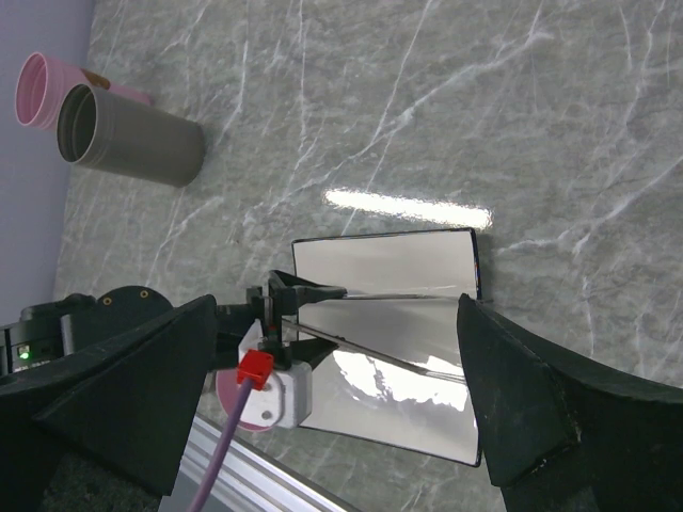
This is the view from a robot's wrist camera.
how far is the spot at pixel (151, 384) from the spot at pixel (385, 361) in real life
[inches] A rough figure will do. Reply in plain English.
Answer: The direct distance between the spot at pixel (385, 361) and the spot at pixel (151, 384) works out to 14 inches.
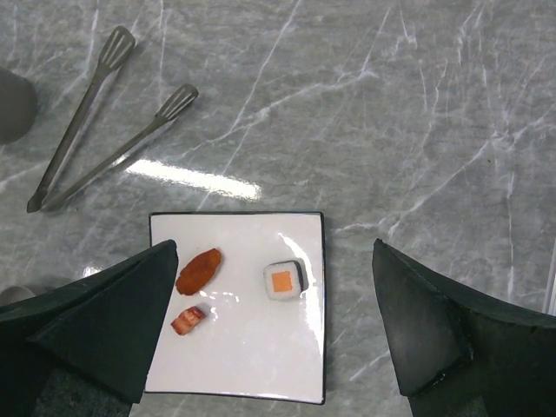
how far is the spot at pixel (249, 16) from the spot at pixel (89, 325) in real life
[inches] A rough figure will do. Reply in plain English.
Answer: The direct distance between the spot at pixel (89, 325) and the spot at pixel (249, 16) works out to 18 inches.
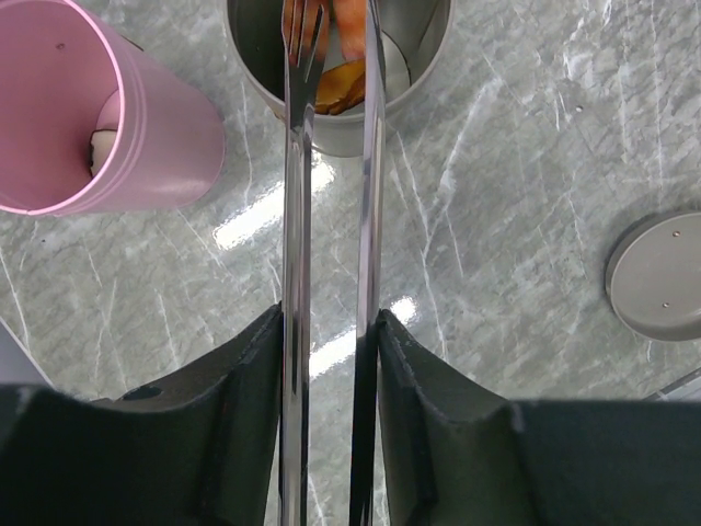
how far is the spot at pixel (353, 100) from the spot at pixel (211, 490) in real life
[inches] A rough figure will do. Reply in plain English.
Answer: The direct distance between the spot at pixel (211, 490) and the spot at pixel (353, 100) works out to 12 inches.
